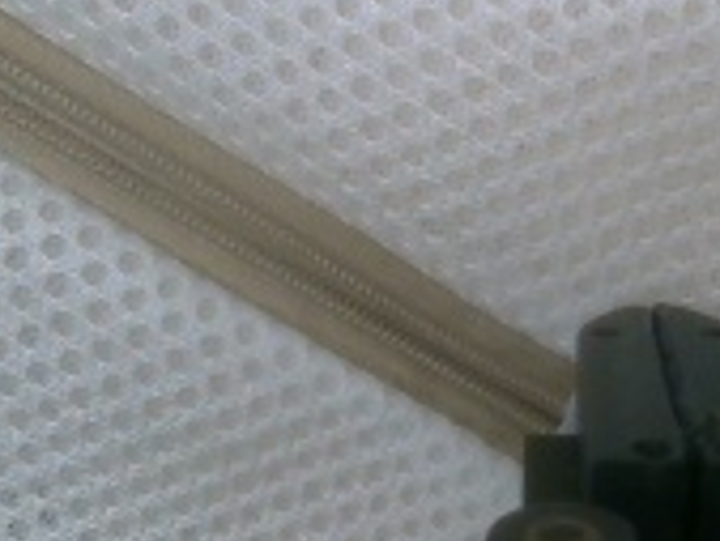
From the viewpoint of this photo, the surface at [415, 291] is 0.099 m away.
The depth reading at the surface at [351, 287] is 0.101 m.
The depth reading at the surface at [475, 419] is 0.096 m.
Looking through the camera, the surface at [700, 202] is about 0.089 m away.
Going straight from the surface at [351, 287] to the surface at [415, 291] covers 0.007 m.
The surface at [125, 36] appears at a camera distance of 0.108 m.
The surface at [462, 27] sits 0.098 m from the camera.
